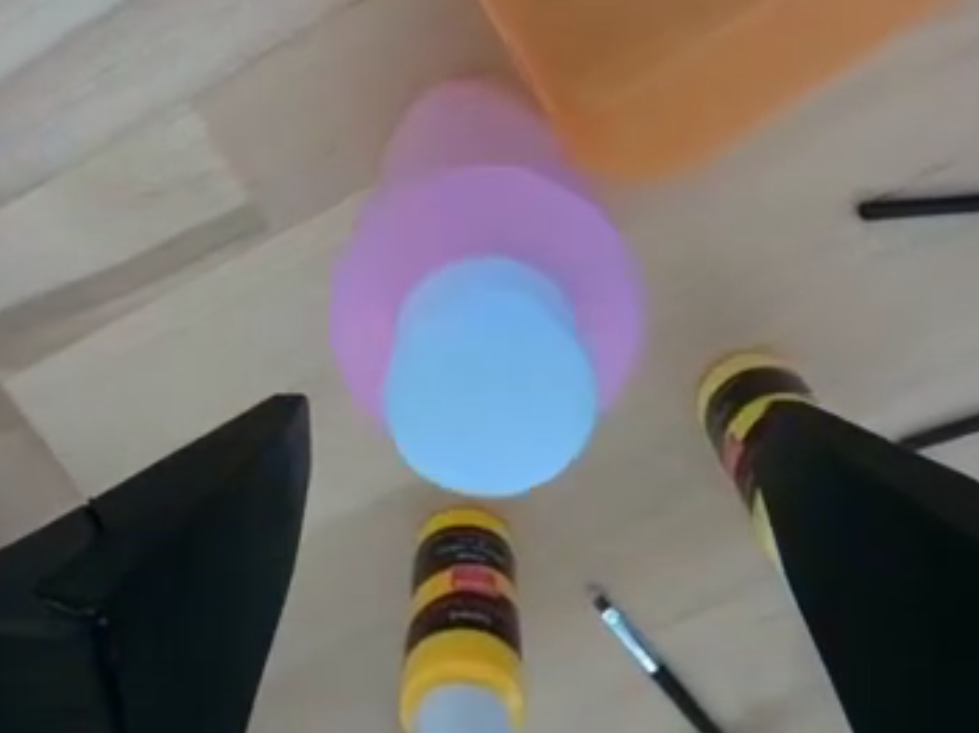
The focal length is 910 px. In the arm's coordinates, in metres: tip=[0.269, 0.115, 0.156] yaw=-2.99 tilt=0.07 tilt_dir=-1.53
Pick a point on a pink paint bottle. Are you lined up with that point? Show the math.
Pink paint bottle: pixel (481, 299)
Where the gripper would land: (528, 418)
Offset right in the image ≈ -0.006 m
Offset up in the image ≈ 0.015 m
Image right, in the arm's axes = (cos(yaw), sin(yaw)) = (cos(-2.99), sin(-2.99)) = (-0.989, -0.151)
Image up, in the arm's axes = (-sin(yaw), cos(yaw)) = (0.151, -0.989)
Move = offset right × image right + offset up × image up = -0.006 × (-0.989, -0.151) + 0.015 × (0.151, -0.989) = (0.008, -0.014) m
Goal = tip + move = (0.269, 0.115) + (0.008, -0.014) = (0.277, 0.101) m
Distance to move = √(0.008² + (-0.014)²) = 0.016 m
Lined up (within 0.02 m)? 0.016 < 0.02, so yes
